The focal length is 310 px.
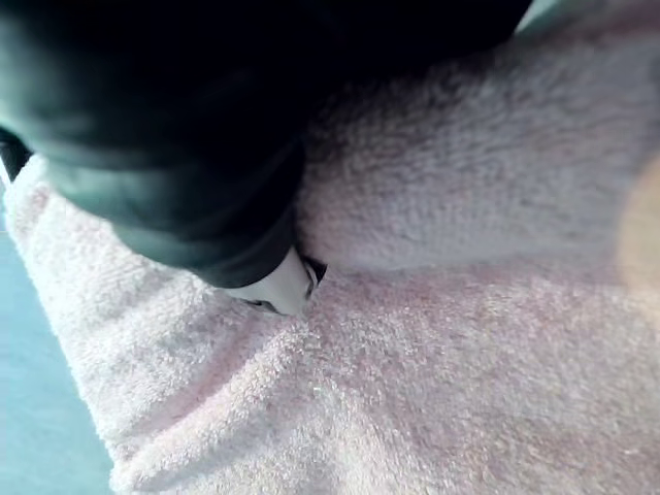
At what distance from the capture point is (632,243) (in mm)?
89

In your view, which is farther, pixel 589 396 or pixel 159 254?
pixel 589 396

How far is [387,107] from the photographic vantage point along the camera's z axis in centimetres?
9.2

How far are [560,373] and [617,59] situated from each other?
0.10 m

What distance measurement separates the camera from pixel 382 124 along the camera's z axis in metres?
0.10

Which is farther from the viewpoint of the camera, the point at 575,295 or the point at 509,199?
the point at 575,295

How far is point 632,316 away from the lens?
0.355 feet

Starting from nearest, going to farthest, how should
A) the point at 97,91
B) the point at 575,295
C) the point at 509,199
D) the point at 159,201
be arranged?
1. the point at 97,91
2. the point at 159,201
3. the point at 509,199
4. the point at 575,295

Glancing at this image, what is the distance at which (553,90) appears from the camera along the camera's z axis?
7.0 centimetres

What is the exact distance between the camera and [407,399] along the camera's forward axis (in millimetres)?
110

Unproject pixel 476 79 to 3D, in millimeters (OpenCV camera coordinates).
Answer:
(37, -44, 76)

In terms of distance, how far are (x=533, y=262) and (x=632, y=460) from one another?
0.08 meters

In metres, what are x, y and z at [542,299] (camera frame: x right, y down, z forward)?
(0.079, 0.014, 0.112)

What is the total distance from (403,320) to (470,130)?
0.06 m

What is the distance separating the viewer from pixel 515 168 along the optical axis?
8.4 cm

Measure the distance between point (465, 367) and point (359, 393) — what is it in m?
0.04

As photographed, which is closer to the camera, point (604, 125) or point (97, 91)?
point (97, 91)

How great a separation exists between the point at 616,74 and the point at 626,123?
11 mm

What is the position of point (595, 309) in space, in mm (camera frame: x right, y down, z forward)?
(97, 18, 111)

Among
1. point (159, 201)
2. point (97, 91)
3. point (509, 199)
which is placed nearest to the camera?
point (97, 91)

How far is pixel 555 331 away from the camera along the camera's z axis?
113 mm

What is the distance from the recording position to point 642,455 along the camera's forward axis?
0.11 m

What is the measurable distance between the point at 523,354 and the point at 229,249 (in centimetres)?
10.8
